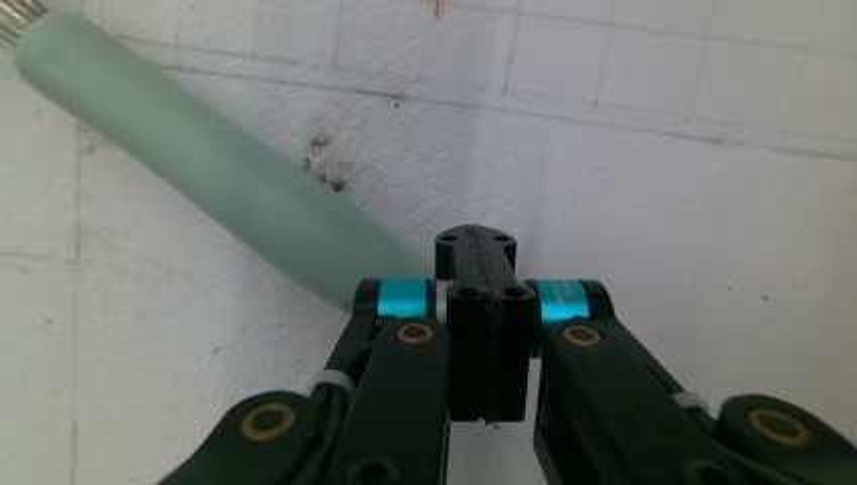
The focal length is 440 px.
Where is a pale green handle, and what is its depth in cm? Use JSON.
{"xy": [310, 233], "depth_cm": 11.3}
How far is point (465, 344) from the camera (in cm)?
7.2
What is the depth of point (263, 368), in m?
0.137
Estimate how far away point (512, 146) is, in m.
0.119
